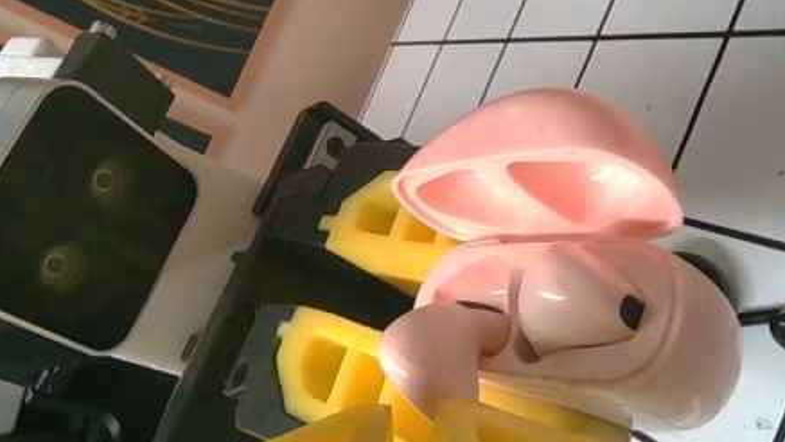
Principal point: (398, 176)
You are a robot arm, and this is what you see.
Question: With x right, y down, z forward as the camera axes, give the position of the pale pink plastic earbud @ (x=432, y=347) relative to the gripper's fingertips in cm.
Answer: [0.2, -1.2, 0.1]

